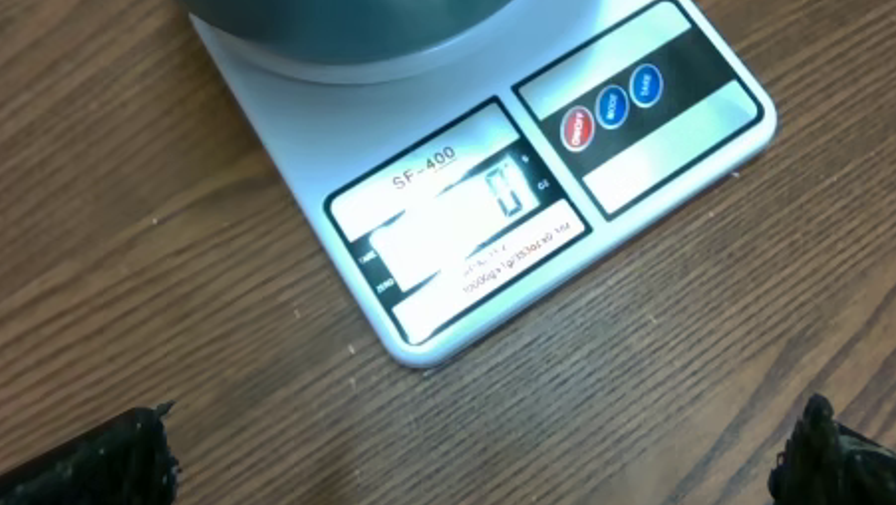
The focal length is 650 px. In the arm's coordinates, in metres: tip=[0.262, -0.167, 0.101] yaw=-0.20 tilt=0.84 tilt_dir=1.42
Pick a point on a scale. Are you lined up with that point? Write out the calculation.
Scale: pixel (481, 156)
Spot straight below the gripper: (500, 465)
Error right in the picture: about -0.006 m
Error up in the picture: about 0.094 m
Picture right, in the arm's axes = (cos(yaw), sin(yaw)) = (cos(-0.20), sin(-0.20)) = (0.980, -0.199)
Picture up, in the arm's axes = (-sin(yaw), cos(yaw)) = (0.199, 0.980)
Move = error right * picture right + error up * picture up = -0.006 * (0.980, -0.199) + 0.094 * (0.199, 0.980) = (0.013, 0.093) m
New position = tip + move = (0.262, -0.167) + (0.013, 0.093) = (0.275, -0.074) m
Length of the move = sqrt(0.013^2 + 0.093^2) = 0.094 m
Lined up (within 0.02 m)? 0.094 >= 0.02, so no
